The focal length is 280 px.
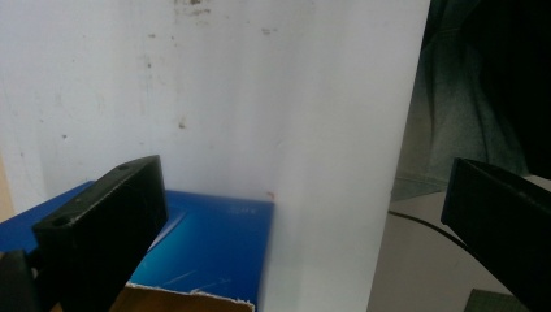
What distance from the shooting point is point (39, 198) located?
0.384 meters

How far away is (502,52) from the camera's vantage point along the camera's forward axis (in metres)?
0.337

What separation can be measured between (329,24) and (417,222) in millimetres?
1007

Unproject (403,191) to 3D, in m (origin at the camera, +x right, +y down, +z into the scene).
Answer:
(0.204, 0.056, 0.449)

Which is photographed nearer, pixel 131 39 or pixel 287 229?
pixel 131 39

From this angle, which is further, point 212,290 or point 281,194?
point 281,194

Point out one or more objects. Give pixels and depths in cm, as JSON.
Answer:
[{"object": "blue box", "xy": [208, 250], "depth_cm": 25.6}]

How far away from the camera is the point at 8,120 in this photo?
0.354m

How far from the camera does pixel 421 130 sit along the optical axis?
1.375ft

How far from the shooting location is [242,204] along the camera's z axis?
348mm

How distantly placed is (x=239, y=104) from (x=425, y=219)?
100.8 centimetres

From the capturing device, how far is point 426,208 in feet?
3.465

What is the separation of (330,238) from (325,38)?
0.245 metres

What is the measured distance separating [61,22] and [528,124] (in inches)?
22.37

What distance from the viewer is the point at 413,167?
0.426 m

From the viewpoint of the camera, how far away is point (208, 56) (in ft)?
1.027

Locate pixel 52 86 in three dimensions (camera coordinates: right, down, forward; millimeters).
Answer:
(-268, -84, 336)

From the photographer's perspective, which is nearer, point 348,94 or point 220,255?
point 220,255
